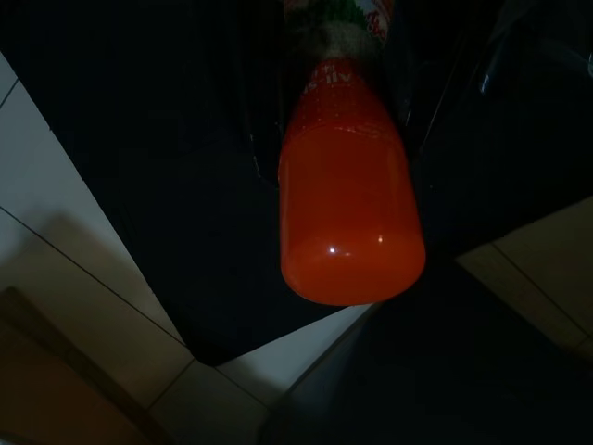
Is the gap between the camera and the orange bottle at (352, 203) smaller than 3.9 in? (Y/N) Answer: Y.
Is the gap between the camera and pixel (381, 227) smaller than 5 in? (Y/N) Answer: Y.
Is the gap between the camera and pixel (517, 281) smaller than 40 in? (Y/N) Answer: Y.
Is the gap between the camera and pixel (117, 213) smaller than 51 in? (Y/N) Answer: Y.
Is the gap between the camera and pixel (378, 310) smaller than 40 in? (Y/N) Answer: Y.
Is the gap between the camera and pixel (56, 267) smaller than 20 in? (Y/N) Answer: N.
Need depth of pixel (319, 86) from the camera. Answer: 2.9 in.
